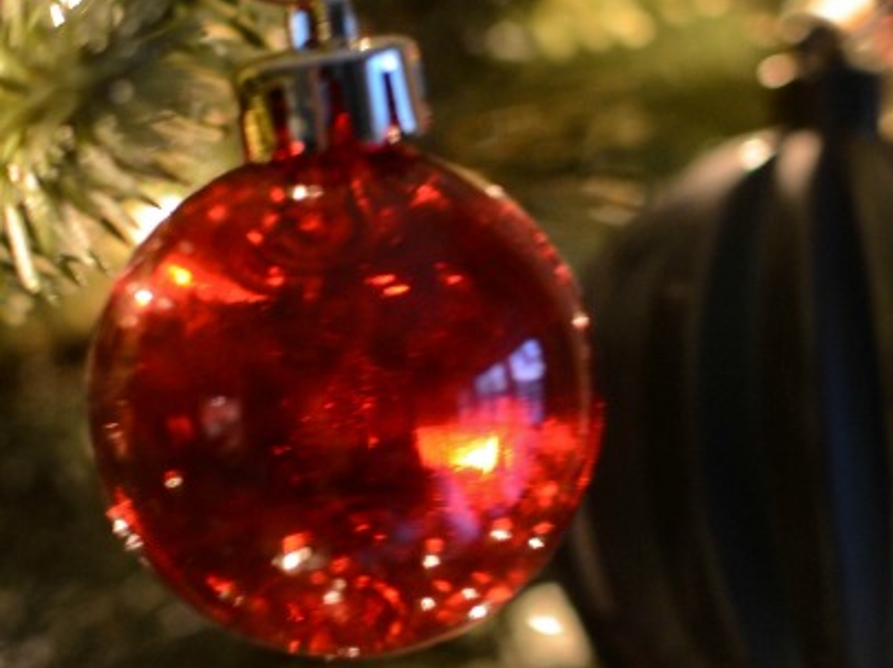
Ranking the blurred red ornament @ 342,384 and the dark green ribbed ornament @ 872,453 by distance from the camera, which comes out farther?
The dark green ribbed ornament.
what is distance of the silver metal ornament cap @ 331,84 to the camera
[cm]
32.6 cm.
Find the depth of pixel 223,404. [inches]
12.4 in.
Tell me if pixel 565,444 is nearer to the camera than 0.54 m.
Yes.
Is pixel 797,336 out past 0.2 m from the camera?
Yes.
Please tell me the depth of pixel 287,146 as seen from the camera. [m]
0.328 m.
